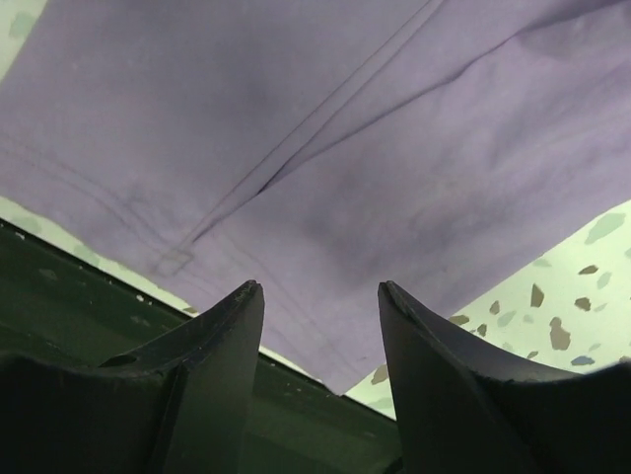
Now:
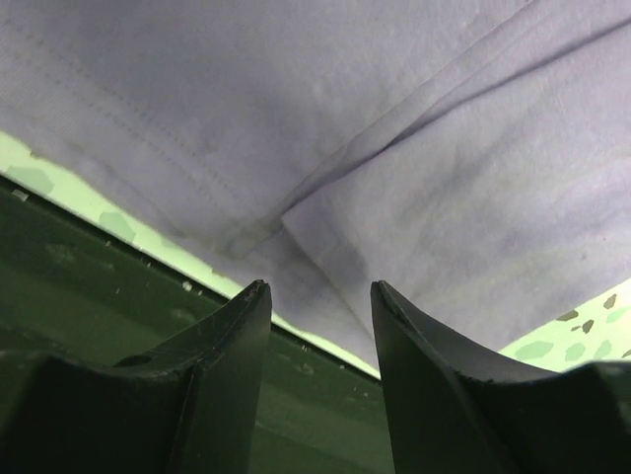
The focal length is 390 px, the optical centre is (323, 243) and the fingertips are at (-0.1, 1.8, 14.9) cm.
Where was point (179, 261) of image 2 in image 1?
[132, 279]
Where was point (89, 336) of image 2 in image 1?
[74, 337]
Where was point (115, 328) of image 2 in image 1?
[93, 330]
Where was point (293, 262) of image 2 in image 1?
[216, 277]
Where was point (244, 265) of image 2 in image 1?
[177, 281]
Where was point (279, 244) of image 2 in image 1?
[201, 264]
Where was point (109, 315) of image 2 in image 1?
[87, 320]
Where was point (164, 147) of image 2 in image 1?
[105, 200]
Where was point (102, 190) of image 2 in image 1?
[70, 230]
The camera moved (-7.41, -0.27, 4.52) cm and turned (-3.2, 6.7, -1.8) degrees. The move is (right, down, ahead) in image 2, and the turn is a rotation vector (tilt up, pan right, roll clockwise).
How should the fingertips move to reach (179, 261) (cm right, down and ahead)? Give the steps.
Same point in image 1: (132, 279)
Lens distortion: small
Corrected for the turn = (132, 279) rotated by (3.2, -6.7, 1.8) degrees = (72, 252)
Disparity in x = 72 - 179 = -107 px
Pixels from centre = 72 - 323 = -251 px
Depth = (focal length × move right - pixels from centre × move ahead) / disparity = (390 × (-7.41) - (-251) × 4.52) / (-107) = (-2889.9 - (-1134.52)) / (-107) = -1755.38 / (-107) = 16.4 cm
Right of the camera = (x - centre x) × depth / focal length = (179 - 323) × 16.4 / 390 = -6.1 cm
Down from the camera = (y - centre y) × depth / focal length = (261 - 243) × 16.4 / 390 = 0.8 cm
From the fingertips = (right, down, depth) - fingertips = (-6.1, 0.8, 16.4) - (-0.1, 1.8, 14.9) = (-6.0, -1.0, 1.5) cm
Between the fingers? no
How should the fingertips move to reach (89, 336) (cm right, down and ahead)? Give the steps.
Same point in image 1: (74, 337)
Lens distortion: small
Corrected for the turn = (74, 337) rotated by (3.2, -6.7, 1.8) degrees = (5, 312)
Disparity in x = 5 - 89 = -84 px
Pixels from centre = 5 - 323 = -318 px
Depth = (focal length × move right - pixels from centre × move ahead) / disparity = (390 × (-7.41) - (-318) × 4.52) / (-84) = (-2889.9 - (-1437.36)) / (-84) = -1452.54 / (-84) = 17.3 cm
Right of the camera ≈ -10.6 cm
Down from the camera ≈ 4.2 cm
From the fingertips = (right, down, depth) - fingertips = (-10.6, 4.2, 17.3) - (-0.1, 1.8, 14.9) = (-10.5, 2.4, 2.4) cm
Between the fingers? no
